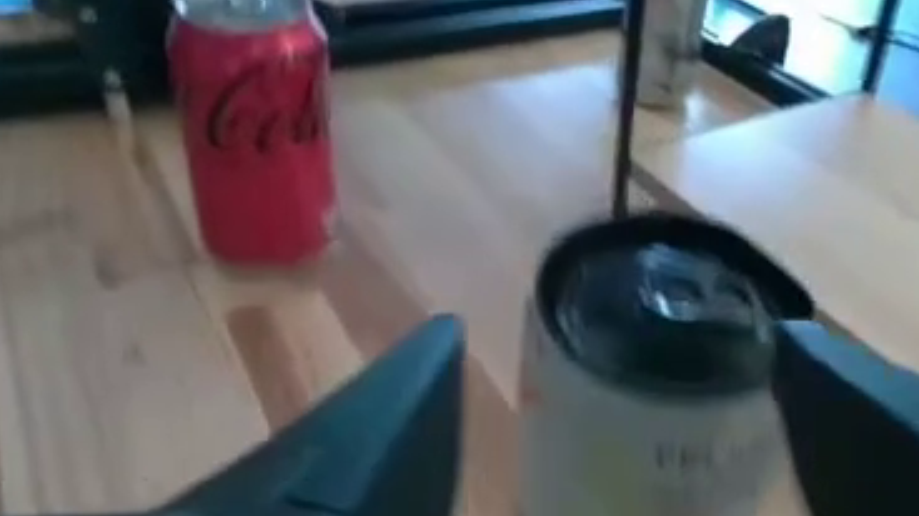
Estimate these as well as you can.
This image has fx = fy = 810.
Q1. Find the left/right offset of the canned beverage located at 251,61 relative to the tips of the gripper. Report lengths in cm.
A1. left: 13.8

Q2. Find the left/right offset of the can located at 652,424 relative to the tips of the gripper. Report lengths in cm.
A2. right: 0.4

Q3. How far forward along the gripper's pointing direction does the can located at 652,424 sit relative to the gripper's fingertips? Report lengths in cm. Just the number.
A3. 1.9

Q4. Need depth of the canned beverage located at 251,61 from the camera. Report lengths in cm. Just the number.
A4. 32.8

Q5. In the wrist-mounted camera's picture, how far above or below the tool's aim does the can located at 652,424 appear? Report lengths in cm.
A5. down: 2.5

